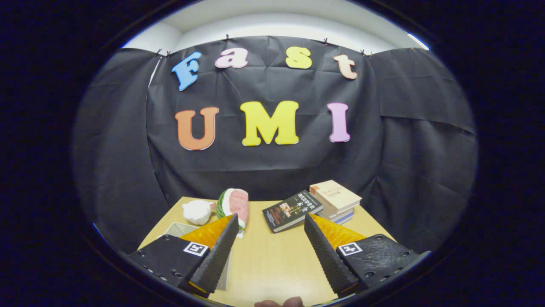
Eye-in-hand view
Could you estimate how far the spot at pixel (252, 102) is from the camera? Measure in millimeters.
Answer:
779 millimeters
Estimate how far the spot at pixel (281, 146) lies from the spot at pixel (175, 172) in the physical scene. Measure in millimeters.
Answer:
807 millimeters
Please compute the straight-line distance between the spot at pixel (252, 102) and the spot at pixel (362, 105). Measure in millimeters.
Answer:
825 millimeters
What distance separates the spot at pixel (384, 189) from the camera? Measure in millimeters.
Answer:
846 millimeters
Which one is closer up, the spot at pixel (281, 146) or the spot at pixel (182, 221)?
Answer:
the spot at pixel (182, 221)
Tell me how far into the scene the spot at pixel (166, 156) sits, measured from the camera. Measure in millimeters.
Answer:
758 millimeters
From this vantage point, how far off is the spot at pixel (175, 172)? Measure in millimeters.
Answer:
803 millimeters
